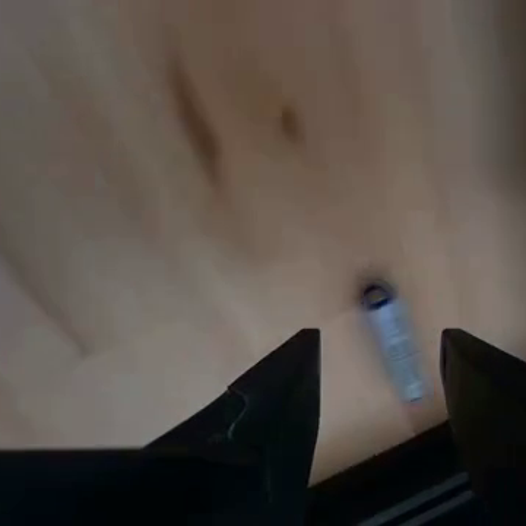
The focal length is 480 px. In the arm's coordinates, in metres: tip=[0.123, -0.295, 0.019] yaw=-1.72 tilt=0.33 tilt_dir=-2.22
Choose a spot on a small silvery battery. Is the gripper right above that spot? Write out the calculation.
Small silvery battery: at (395, 341)
Where the gripper would land: (342, 286)
Gap right in the picture ≈ 0.017 m
Gap up in the picture ≈ -0.022 m
Picture right, in the arm's axes = (cos(yaw), sin(yaw)) = (cos(-1.72), sin(-1.72)) = (-0.149, -0.989)
Picture up, in the arm's axes = (-sin(yaw), cos(yaw)) = (0.989, -0.149)
Move = gap right × picture right + gap up × picture up = 0.017 × (-0.149, -0.989) + (-0.022) × (0.989, -0.149) = (-0.024, -0.014) m
New position = tip + move = (0.123, -0.295) + (-0.024, -0.014) = (0.099, -0.309) m
Length of the move = √((-0.024)² + (-0.014)²) = 0.028 m
Lined up (within 0.02 m)? 0.028 ≥ 0.02, so no
